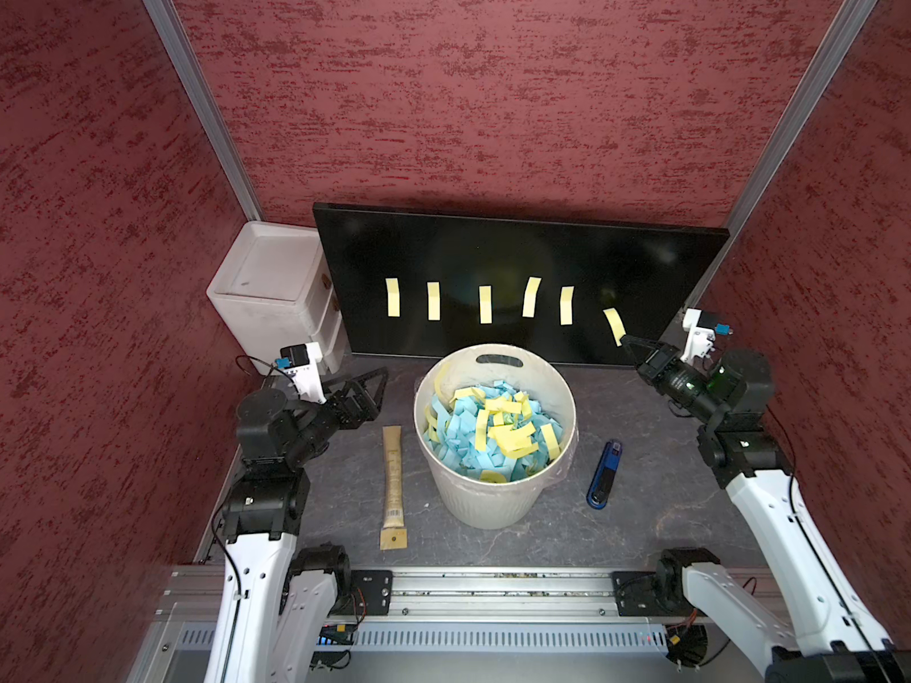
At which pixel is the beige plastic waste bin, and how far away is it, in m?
(479, 503), 0.687 m
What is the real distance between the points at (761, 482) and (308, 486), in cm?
56.1
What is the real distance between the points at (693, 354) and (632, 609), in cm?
47.2
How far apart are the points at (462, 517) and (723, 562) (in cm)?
45.7
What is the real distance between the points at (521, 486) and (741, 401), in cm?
30.8
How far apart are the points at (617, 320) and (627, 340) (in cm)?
4.2
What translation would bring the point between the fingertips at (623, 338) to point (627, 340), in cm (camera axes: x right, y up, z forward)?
0.5, -0.3, -0.9
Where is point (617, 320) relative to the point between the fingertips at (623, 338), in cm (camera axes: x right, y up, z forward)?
-0.5, 3.1, 1.4
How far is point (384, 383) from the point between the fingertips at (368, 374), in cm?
5.8
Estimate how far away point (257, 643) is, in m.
0.41
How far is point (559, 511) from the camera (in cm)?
85.0
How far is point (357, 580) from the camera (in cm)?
76.3
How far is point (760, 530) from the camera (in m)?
0.48
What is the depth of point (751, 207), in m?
0.99
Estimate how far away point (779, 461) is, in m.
0.51
